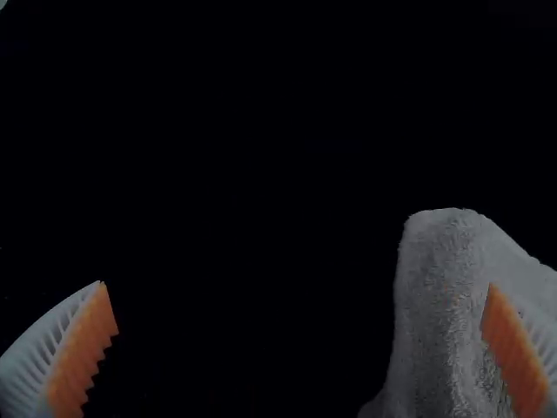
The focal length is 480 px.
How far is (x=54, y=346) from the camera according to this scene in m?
0.094

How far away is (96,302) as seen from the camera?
0.111 meters

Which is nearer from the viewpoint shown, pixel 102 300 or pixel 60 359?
pixel 60 359

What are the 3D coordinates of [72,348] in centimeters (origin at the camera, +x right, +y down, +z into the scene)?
(-5.4, 3.1, 9.6)

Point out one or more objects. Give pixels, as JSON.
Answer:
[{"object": "towel", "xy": [444, 297]}]

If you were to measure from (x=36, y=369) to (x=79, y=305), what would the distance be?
0.025 meters

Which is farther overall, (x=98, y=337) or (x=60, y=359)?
(x=98, y=337)

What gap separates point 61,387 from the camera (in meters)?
0.088

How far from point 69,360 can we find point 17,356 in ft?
0.045

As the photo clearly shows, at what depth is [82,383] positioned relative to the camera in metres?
0.100

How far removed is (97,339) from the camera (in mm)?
112

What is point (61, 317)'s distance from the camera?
10.2cm

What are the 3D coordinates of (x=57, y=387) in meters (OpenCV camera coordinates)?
(-0.054, 0.037, 0.085)

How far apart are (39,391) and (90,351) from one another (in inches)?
0.98

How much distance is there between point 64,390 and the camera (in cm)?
8.9

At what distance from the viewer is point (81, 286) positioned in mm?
160
